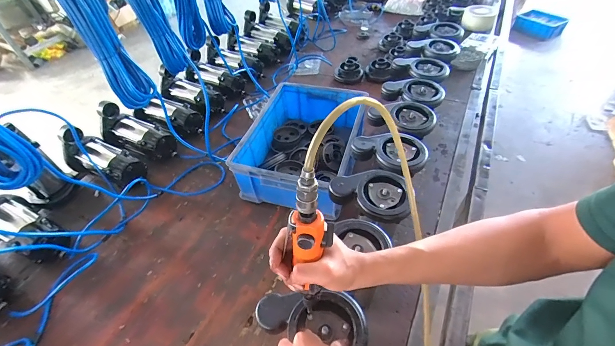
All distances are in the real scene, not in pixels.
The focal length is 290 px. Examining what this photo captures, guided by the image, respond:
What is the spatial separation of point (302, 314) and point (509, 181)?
6.457ft

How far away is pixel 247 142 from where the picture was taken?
80.1cm

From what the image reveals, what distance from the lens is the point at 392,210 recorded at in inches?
21.71

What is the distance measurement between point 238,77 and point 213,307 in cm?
82.9

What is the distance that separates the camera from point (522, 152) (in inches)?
81.81

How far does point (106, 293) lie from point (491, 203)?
1863 millimetres

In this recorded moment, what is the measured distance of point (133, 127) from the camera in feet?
3.207

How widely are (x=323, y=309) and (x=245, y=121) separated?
0.791 metres

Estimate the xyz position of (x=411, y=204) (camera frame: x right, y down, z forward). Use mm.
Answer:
(153, 45, 423)

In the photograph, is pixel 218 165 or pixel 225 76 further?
pixel 225 76

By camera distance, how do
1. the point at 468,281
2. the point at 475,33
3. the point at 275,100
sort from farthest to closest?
the point at 475,33, the point at 275,100, the point at 468,281

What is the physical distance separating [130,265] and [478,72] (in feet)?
4.645

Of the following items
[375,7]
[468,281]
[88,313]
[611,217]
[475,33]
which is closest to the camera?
[611,217]

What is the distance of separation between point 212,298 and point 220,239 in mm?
142

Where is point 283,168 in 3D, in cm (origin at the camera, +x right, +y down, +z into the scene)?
(-6.9, -1.4, 83.2)

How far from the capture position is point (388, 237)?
0.518 m

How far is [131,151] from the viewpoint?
3.203 ft

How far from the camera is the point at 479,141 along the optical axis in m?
0.934

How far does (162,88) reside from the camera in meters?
1.096

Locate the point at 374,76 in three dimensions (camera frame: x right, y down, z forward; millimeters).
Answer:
(273, -395, 1181)

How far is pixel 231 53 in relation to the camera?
126.8cm

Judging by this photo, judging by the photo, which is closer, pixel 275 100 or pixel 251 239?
pixel 251 239

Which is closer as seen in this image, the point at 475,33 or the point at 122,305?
the point at 122,305
